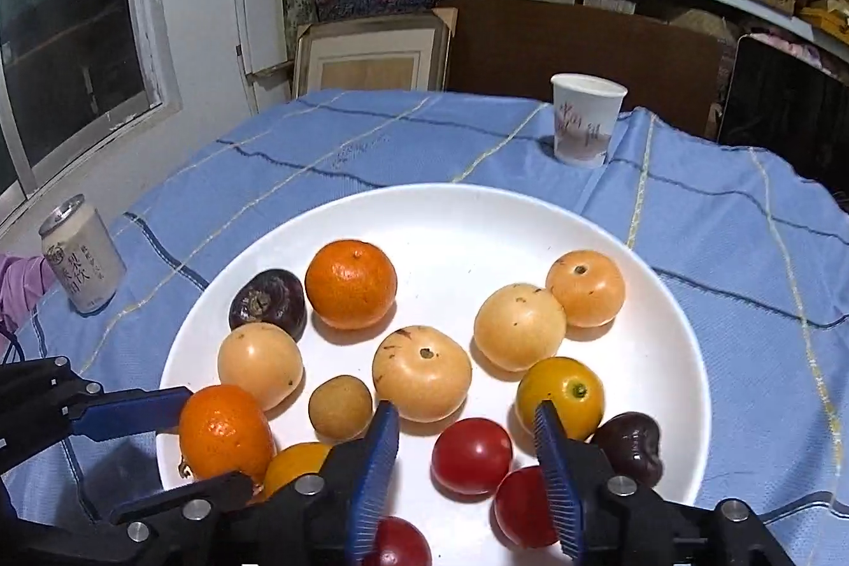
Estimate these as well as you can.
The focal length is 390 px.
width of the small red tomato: 3 cm
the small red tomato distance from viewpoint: 13 cm
